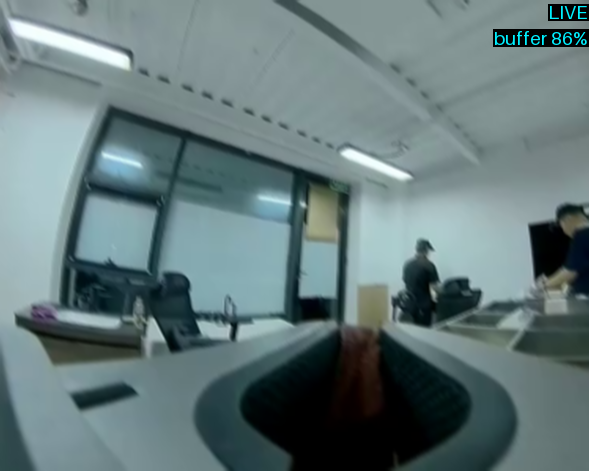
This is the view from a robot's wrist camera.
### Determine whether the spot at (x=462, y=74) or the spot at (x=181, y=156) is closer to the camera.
Pretty sure it's the spot at (x=462, y=74).

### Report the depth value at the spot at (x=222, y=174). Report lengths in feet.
About 9.9 feet.

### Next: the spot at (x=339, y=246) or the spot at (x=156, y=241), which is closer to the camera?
Closer: the spot at (x=156, y=241)

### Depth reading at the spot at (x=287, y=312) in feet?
10.7 feet.

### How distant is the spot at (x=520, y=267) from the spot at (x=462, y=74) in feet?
Roughly 7.6 feet in a straight line.

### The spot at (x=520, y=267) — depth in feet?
Looks like 6.6 feet.

